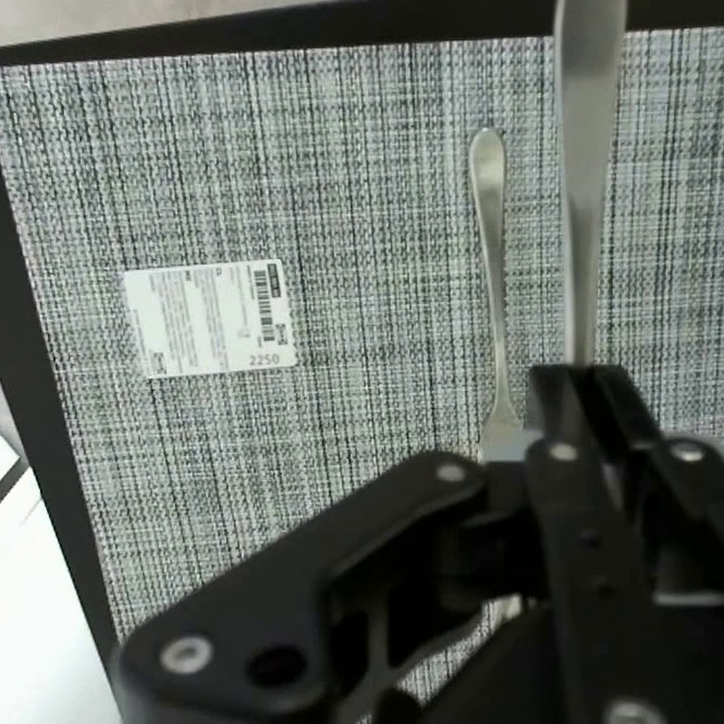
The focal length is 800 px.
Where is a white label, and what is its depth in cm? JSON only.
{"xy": [209, 311], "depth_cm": 31.4}
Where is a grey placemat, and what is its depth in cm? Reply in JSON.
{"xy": [209, 159], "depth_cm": 29.4}
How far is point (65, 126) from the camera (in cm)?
28.6
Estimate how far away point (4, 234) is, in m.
0.299
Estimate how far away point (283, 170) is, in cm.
29.7
